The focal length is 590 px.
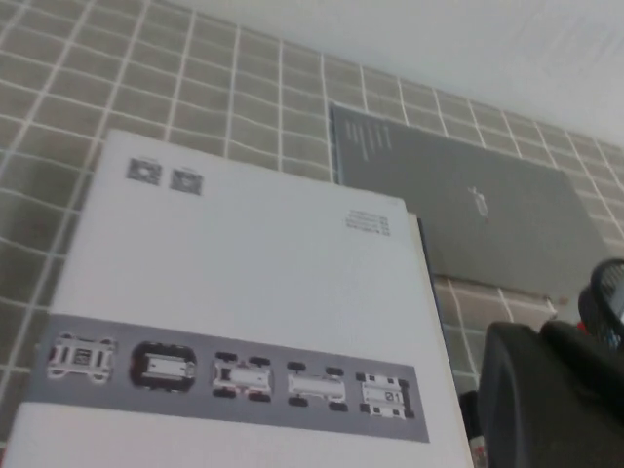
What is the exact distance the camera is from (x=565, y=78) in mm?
722

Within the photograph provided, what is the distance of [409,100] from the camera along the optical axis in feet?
2.23

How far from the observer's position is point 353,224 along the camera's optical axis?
1.305ft

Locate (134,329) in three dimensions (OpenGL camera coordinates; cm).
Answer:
(-8.2, -4.1, -28.2)

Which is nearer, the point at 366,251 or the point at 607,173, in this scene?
the point at 366,251

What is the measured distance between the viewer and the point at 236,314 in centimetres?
31.0

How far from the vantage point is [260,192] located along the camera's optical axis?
387 mm

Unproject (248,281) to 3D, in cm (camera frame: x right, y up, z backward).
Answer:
(-3.2, -2.2, -32.8)

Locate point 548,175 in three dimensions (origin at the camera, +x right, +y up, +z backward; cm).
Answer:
(27.0, 7.4, -66.2)

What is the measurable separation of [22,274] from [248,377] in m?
0.16

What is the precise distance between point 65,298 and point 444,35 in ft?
1.80

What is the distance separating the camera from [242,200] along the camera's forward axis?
0.38 m

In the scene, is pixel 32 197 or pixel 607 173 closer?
pixel 32 197

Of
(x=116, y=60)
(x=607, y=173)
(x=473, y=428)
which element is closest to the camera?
(x=473, y=428)

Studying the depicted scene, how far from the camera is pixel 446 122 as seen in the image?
0.67 meters

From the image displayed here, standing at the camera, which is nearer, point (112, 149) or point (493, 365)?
point (493, 365)

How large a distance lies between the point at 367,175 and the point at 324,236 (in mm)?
178

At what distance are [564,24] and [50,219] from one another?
0.59 metres

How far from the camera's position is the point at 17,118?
43.9 centimetres

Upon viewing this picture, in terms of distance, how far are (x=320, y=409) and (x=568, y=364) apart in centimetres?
20.5

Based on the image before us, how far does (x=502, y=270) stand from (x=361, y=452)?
27.9 centimetres

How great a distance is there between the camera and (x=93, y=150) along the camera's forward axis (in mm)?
442

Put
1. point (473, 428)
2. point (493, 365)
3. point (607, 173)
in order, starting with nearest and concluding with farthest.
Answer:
point (493, 365), point (473, 428), point (607, 173)
